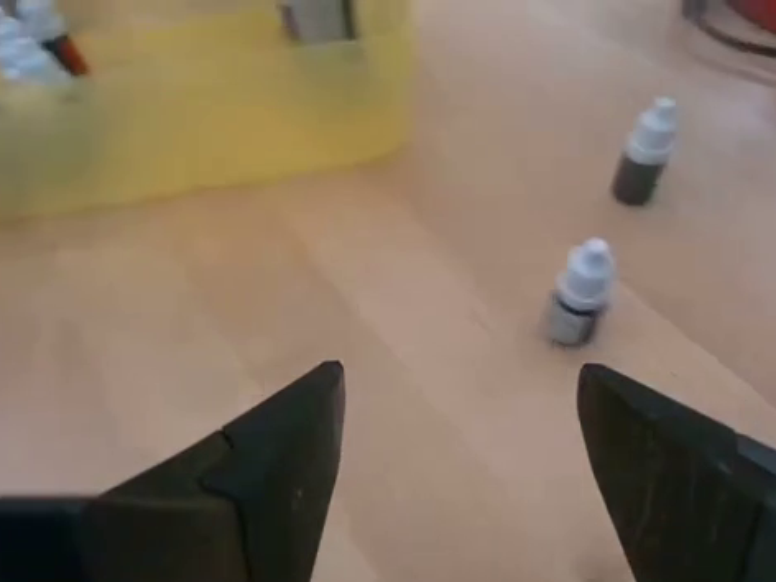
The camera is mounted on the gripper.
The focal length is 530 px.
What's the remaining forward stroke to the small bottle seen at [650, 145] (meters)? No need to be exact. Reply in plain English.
I'd say 0.13 m.
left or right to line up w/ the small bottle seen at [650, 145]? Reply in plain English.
Right, no doubt.
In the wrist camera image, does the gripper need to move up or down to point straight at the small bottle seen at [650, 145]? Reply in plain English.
Up, as the camera sees it.
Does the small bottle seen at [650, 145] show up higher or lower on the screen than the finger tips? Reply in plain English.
In the photo, the small bottle seen at [650, 145] appears higher than the finger tips.
